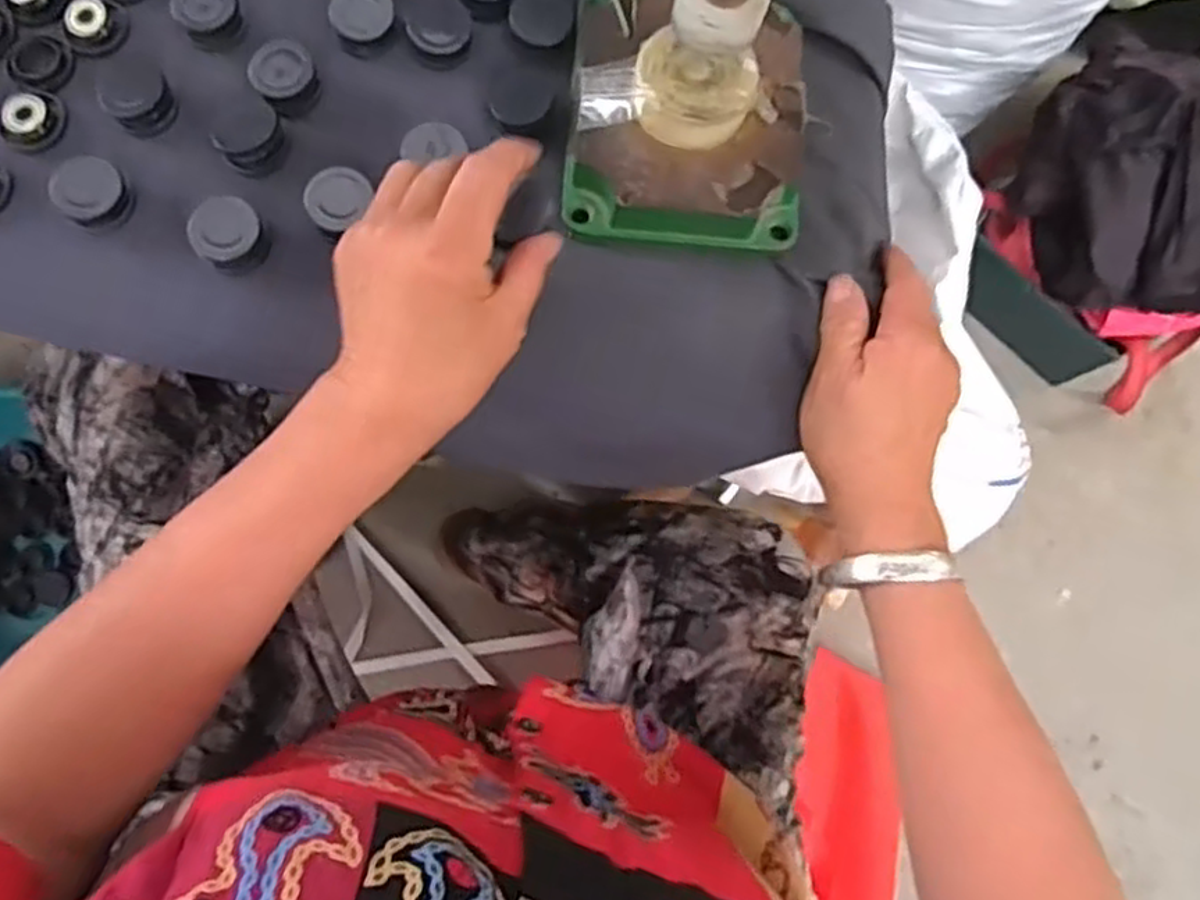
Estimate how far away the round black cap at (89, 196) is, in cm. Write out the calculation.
Endpoints: (47, 191), (130, 191)
True size ≈ 4.1 cm
Size in pixels = 130 - 47 = 83 px
Focal length ≈ 900 px
Distance = focal length · true size / size in pixels = 900 · 4.1 / 83 = 44.5 cm
